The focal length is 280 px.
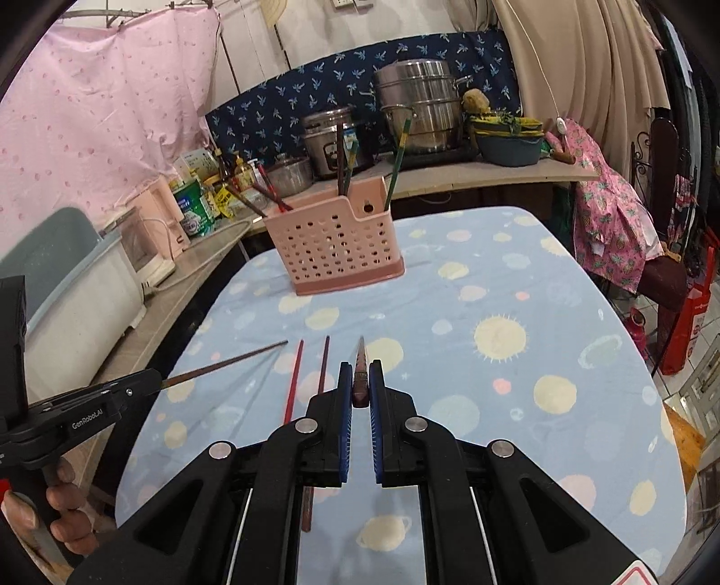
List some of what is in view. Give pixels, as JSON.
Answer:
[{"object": "dark red chopstick", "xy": [361, 353]}]

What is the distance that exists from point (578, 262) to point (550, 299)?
2.319ft

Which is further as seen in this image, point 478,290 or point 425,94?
point 425,94

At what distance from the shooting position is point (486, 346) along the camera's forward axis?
281mm

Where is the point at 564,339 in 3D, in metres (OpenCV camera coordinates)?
(0.225, 0.042, 0.249)

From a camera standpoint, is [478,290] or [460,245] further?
[460,245]

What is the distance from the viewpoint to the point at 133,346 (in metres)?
0.375

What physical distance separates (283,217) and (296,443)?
359 millimetres

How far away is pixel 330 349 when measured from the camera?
0.345 meters

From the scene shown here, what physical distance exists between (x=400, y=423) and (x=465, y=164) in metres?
0.906

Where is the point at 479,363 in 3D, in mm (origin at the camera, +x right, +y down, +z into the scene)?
(122, 63, 268)

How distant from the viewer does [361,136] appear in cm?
88.1

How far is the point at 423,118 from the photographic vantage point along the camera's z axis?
70.1 centimetres

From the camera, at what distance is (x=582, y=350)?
229mm

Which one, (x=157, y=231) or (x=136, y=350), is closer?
(x=136, y=350)

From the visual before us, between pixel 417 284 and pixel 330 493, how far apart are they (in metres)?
0.296

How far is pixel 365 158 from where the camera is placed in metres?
0.934

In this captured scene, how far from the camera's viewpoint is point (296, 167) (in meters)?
0.879
